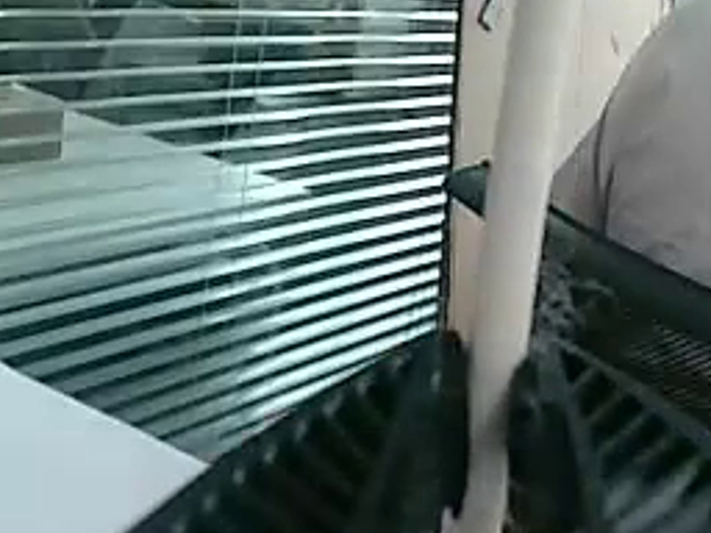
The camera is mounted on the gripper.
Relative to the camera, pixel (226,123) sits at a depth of 115.1 cm.
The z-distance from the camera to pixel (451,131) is 130.0 cm.
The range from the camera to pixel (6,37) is 96.1 cm.
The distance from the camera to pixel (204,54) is 111.0 cm.
